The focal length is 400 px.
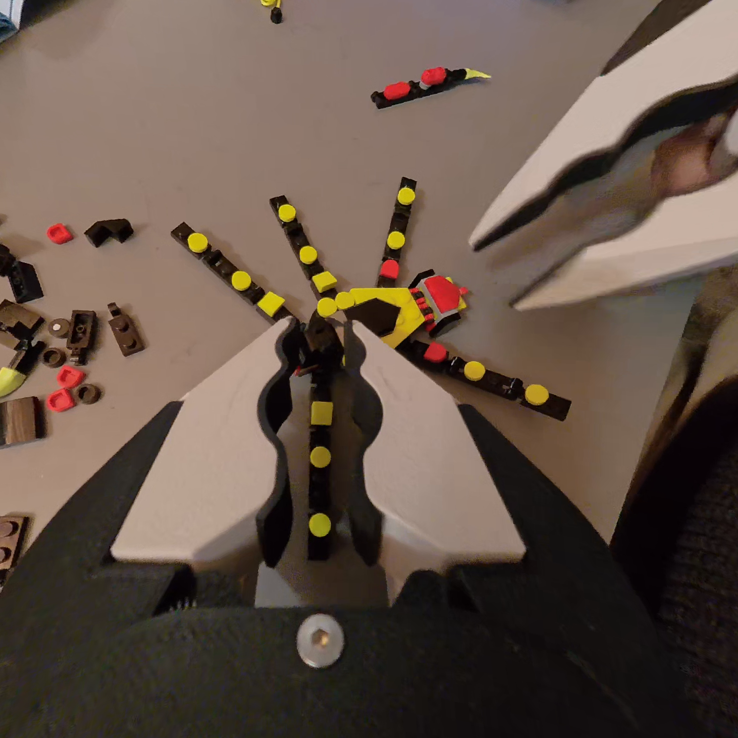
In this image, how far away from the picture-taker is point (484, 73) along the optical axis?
259 mm

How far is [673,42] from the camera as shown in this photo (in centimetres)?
13.4

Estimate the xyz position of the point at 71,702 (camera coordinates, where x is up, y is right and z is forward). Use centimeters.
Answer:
(-3.7, -3.4, 4.1)

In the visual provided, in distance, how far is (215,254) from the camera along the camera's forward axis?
0.545 ft

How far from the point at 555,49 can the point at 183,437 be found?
0.348 metres

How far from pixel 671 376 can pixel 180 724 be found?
0.923 feet

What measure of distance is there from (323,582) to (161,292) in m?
0.134

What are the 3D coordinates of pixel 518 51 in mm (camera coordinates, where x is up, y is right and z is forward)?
(209, 96, 275)

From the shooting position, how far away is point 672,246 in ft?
0.417

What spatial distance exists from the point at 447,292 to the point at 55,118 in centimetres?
20.2

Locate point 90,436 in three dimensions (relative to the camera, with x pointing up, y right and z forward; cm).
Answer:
(-2.5, -10.6, 13.9)

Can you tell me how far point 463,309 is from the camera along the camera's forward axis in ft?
0.656

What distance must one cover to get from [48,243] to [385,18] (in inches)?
9.57

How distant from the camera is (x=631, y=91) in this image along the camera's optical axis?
13.6cm

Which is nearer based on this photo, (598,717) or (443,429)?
(598,717)

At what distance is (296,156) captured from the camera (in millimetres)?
204

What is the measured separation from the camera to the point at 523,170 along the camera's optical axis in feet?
0.475

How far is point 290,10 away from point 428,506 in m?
0.298

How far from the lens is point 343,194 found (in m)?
0.204
